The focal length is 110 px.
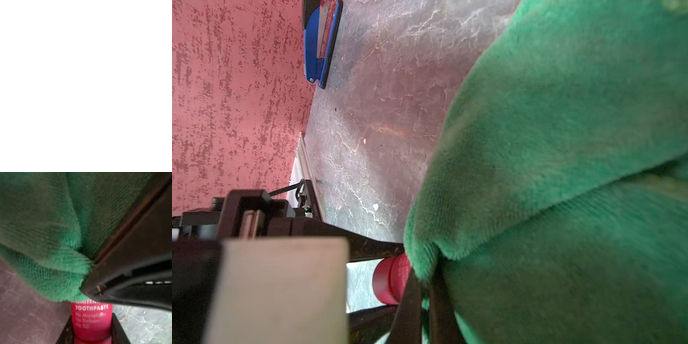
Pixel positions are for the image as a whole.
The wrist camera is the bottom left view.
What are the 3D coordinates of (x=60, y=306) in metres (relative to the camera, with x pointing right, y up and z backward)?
(-0.022, -0.040, -0.098)

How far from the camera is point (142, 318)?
0.100m

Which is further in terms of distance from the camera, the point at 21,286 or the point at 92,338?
the point at 21,286

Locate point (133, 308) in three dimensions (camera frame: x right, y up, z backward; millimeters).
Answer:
(44, -43, -99)

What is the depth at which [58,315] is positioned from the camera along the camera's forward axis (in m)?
0.099

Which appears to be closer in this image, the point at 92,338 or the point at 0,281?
the point at 92,338

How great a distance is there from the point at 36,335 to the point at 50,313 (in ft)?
0.076

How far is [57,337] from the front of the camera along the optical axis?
10.2cm

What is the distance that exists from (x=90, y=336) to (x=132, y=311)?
48 mm

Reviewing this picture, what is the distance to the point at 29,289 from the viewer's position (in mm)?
96

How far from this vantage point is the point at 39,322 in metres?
0.100

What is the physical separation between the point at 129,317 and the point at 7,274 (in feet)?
0.367

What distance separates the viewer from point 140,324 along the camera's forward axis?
0.101m

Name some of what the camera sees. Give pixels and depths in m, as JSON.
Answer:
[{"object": "red toothpaste tube", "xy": [90, 312], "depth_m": 0.071}]

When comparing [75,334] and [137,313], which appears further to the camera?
[137,313]

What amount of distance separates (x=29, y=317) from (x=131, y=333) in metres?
0.095

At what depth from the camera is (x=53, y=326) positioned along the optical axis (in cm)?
10.0

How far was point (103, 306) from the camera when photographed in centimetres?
7.2
